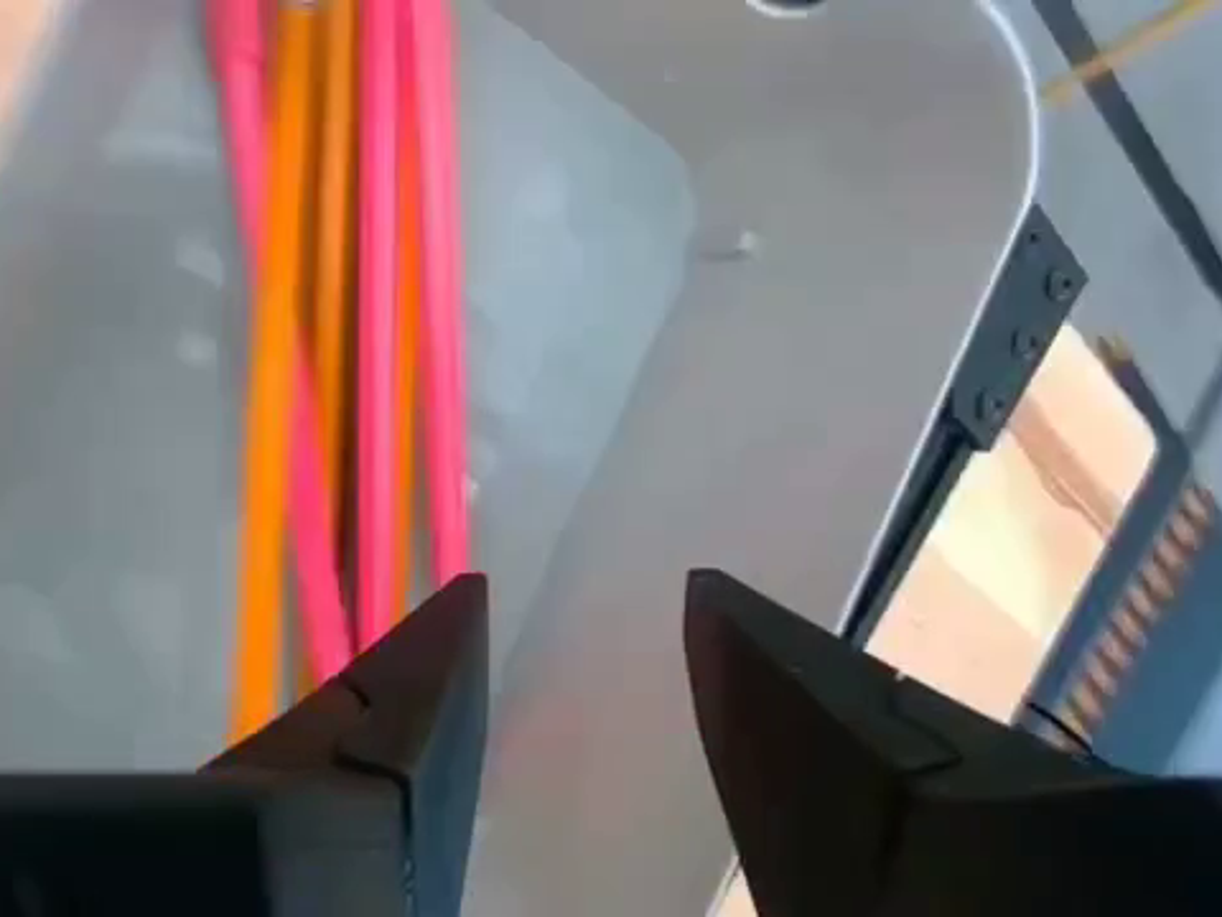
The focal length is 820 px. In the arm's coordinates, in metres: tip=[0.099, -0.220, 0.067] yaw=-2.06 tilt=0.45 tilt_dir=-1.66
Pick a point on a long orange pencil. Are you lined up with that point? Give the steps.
Long orange pencil: pixel (283, 174)
Spot straight below the gripper: (420, 493)
Offset right in the picture ≈ -0.025 m
Offset up in the picture ≈ 0.062 m
Picture right, in the arm's axes = (cos(yaw), sin(yaw)) = (cos(-2.06), sin(-2.06)) = (-0.470, -0.883)
Picture up, in the arm's axes = (-sin(yaw), cos(yaw)) = (0.883, -0.470)
Move = offset right * picture right + offset up * picture up = -0.025 * (-0.470, -0.883) + 0.062 * (0.883, -0.470) = (0.066, -0.007) m
Goal = tip + move = (0.099, -0.220) + (0.066, -0.007) = (0.165, -0.227) m
Length of the move = sqrt(0.066^2 + (-0.007)^2) = 0.066 m
Lined up (within 0.02 m)? 0.066 >= 0.02, so no
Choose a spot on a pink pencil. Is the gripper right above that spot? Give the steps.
Pink pencil: pixel (380, 510)
Spot straight below the gripper: (420, 493)
Offset right in the picture ≈ -0.010 m
Offset up in the picture ≈ -0.002 m
Picture right, in the arm's axes = (cos(yaw), sin(yaw)) = (cos(-2.06), sin(-2.06)) = (-0.470, -0.883)
Picture up, in the arm's axes = (-sin(yaw), cos(yaw)) = (0.883, -0.470)
Move = offset right * picture right + offset up * picture up = -0.010 * (-0.470, -0.883) + (-0.002) * (0.883, -0.470) = (0.003, 0.010) m
Goal = tip + move = (0.099, -0.220) + (0.003, 0.010) = (0.102, -0.210) m
Length of the move = sqrt(0.003^2 + 0.010^2) = 0.010 m
Lined up (within 0.02 m)? 0.010 < 0.02, so yes
